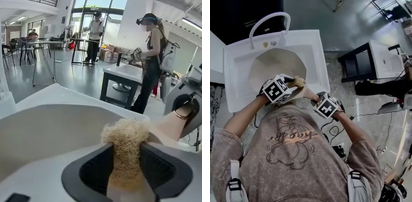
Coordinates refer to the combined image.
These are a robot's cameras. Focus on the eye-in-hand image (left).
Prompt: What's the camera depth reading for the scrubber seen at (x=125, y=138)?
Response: 9.7 cm

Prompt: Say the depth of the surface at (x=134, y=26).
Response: 306.1 cm

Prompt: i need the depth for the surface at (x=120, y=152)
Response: 9.8 cm

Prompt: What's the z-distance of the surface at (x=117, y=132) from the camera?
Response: 10.3 cm

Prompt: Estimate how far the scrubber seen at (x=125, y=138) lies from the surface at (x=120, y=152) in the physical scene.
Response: 1.9 cm

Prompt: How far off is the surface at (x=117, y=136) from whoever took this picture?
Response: 10.2 cm

